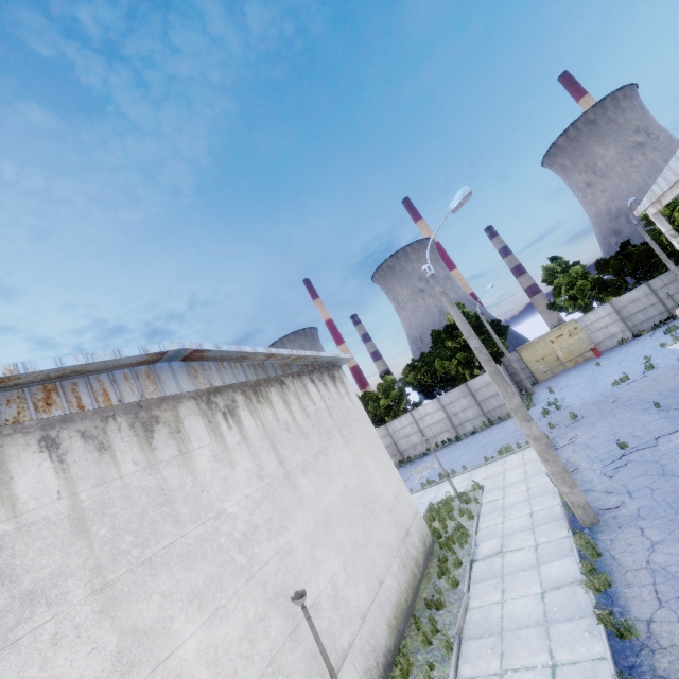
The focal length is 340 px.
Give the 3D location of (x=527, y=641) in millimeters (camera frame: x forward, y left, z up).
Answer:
(7059, -3915, -6276)

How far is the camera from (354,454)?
1207 centimetres

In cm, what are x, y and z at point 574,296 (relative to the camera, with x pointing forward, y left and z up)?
(4016, -2780, 508)

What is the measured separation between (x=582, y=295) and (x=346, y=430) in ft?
126

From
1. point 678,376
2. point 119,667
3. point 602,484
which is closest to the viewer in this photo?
point 119,667

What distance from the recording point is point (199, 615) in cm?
566

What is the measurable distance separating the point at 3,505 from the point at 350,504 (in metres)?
8.09

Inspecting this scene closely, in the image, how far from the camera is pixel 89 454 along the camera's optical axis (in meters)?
5.64

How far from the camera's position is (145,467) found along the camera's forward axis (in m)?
6.24

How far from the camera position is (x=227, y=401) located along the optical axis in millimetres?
8664

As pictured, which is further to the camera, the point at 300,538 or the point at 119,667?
the point at 300,538

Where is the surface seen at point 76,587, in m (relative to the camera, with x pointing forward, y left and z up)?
(4.68, 3.62, -3.41)

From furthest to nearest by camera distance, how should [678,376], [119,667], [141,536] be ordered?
[678,376] > [141,536] > [119,667]

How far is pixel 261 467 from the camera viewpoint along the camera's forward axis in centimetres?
840

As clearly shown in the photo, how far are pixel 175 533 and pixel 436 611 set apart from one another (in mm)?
7739

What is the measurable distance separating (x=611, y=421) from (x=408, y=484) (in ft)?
41.0

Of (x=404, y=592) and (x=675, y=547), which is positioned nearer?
(x=675, y=547)

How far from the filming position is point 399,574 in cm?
1045

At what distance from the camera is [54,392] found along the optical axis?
573 cm

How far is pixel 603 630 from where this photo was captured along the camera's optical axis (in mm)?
6297

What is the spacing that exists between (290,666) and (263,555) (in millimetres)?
1899

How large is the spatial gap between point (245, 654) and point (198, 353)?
590 cm
